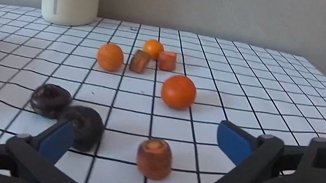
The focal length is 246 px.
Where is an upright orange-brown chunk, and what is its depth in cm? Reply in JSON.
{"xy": [154, 158], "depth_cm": 18.8}
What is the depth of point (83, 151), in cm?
21.2
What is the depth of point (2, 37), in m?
0.409
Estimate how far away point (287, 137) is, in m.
0.271
